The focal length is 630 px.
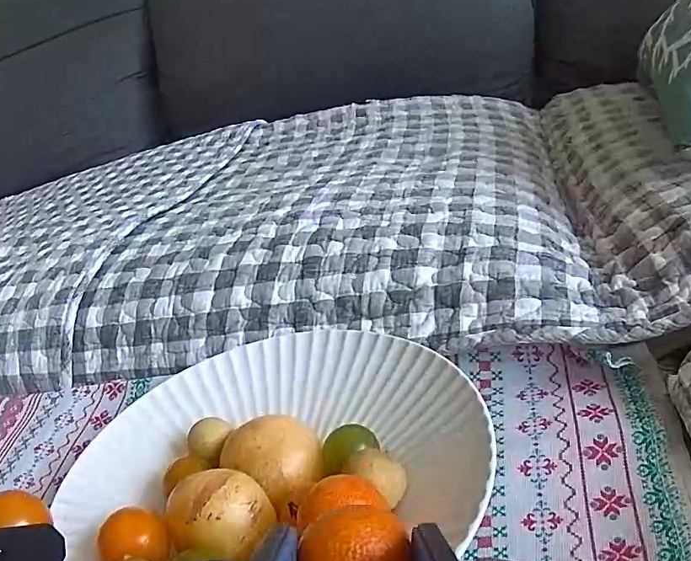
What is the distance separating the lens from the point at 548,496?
25.6cm

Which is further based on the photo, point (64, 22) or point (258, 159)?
point (64, 22)

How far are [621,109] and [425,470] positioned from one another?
52.4 centimetres

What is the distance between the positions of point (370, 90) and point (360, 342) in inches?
21.74

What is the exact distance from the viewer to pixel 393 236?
40.8cm

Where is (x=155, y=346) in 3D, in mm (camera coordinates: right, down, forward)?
(-131, 43, 417)

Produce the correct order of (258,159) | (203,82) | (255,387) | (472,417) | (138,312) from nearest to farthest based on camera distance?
(472,417)
(255,387)
(138,312)
(258,159)
(203,82)

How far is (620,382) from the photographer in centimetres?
31.2

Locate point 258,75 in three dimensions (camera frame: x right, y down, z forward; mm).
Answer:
(-121, -292, 849)

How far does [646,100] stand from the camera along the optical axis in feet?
2.051

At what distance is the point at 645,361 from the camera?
31.0cm

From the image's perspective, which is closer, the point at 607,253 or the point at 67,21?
the point at 607,253

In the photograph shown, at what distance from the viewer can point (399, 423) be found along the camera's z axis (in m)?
0.290

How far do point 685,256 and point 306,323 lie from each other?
0.226 metres

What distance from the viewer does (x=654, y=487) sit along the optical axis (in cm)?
24.4

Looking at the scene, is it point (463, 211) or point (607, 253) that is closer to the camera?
point (607, 253)

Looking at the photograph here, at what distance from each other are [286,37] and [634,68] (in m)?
0.455

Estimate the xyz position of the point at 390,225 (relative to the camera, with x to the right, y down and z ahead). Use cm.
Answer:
(3.0, -3.8, 42.2)

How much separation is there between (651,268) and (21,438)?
16.86 inches

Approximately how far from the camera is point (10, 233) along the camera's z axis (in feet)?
2.369

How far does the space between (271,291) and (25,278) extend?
250 mm

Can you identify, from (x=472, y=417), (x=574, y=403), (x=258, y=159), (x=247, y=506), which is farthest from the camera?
(x=258, y=159)

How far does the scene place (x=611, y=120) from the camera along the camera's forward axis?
0.598 meters
